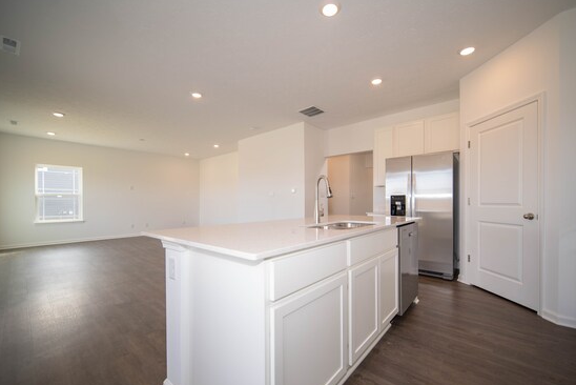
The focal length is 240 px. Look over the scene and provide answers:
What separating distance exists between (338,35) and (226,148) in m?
5.72

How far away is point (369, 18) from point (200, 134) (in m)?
4.72

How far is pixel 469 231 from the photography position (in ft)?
9.62

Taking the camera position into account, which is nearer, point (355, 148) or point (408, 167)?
point (408, 167)

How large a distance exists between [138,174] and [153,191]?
727 mm

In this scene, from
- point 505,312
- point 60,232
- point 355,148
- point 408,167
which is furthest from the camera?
point 60,232

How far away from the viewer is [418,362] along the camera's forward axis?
5.09ft

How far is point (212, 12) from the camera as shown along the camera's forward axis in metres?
2.13

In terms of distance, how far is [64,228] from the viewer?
6.67 metres

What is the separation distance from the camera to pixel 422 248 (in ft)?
11.3

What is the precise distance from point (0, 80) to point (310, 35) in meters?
4.10

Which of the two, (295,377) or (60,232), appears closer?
(295,377)

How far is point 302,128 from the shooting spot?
4.99 metres

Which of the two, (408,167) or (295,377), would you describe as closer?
(295,377)

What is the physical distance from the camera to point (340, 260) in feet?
4.41

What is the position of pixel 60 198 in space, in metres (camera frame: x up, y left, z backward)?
(-0.19, 6.10, -6.70)

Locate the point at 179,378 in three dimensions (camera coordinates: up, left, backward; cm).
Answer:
(-104, 60, -131)

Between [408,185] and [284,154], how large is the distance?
2.70 meters

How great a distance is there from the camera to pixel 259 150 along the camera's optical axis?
5958 mm

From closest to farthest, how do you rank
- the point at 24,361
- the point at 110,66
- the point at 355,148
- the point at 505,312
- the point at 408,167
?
the point at 24,361 < the point at 505,312 < the point at 110,66 < the point at 408,167 < the point at 355,148

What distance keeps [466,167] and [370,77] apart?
1729 millimetres

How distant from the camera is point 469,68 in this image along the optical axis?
2.92m

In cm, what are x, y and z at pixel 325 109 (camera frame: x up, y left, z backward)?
(146, -69, -431)
